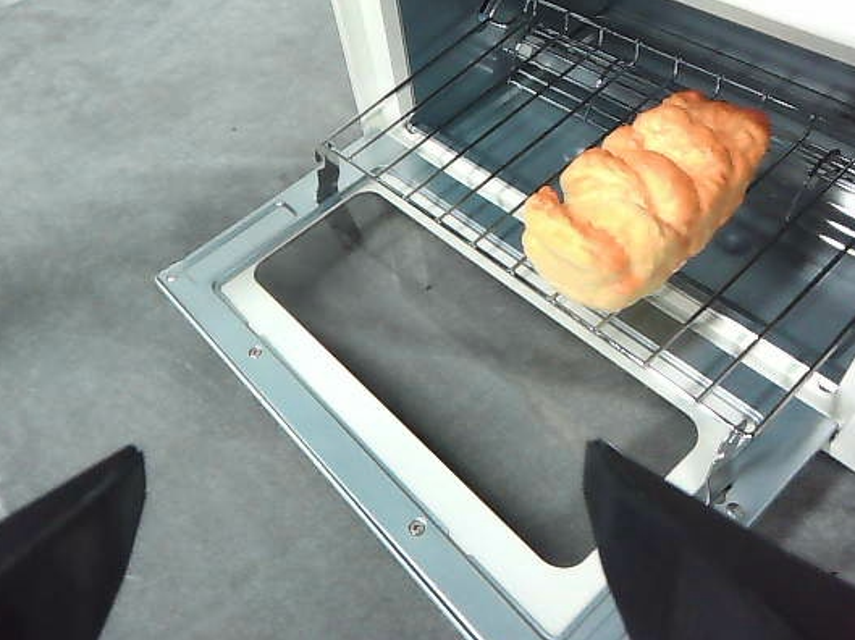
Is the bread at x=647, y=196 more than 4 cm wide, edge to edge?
yes

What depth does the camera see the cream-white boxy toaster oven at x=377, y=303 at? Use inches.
About 16.7 in from the camera.

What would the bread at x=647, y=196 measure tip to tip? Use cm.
10.6 cm end to end.

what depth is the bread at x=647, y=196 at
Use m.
0.273 m from the camera.

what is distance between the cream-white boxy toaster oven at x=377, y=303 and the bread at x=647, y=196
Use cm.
Best guess: 18.6 cm.

